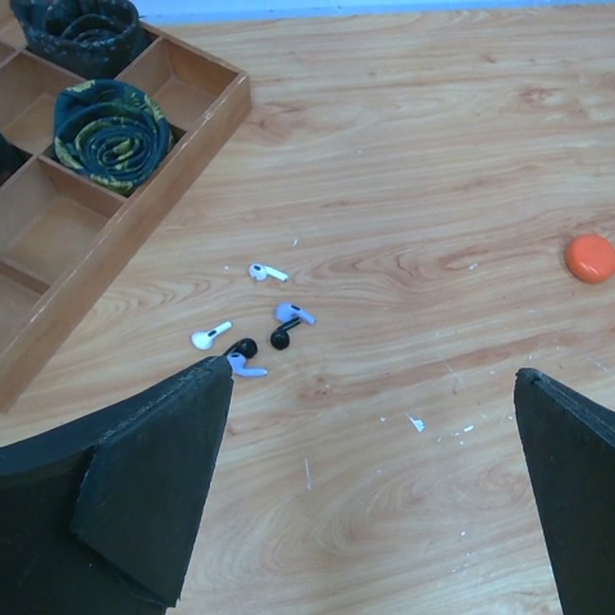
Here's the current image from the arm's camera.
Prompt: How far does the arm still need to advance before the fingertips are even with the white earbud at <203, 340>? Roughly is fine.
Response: ~0.15 m.

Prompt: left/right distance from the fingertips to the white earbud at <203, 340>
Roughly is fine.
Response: 0.13 m to the left.

